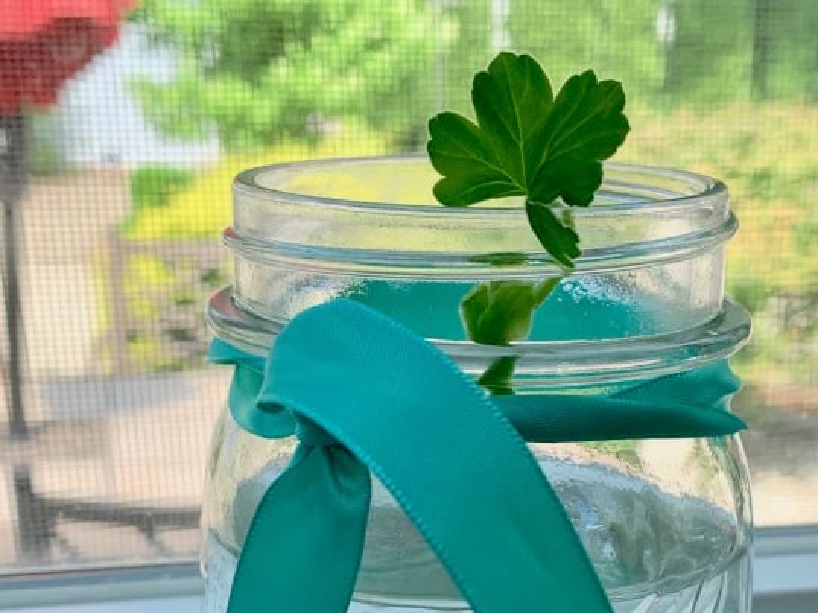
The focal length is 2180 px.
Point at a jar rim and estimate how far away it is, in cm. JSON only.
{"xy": [418, 227], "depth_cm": 28.4}
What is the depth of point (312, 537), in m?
0.268
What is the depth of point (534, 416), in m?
0.270
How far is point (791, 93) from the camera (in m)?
0.377
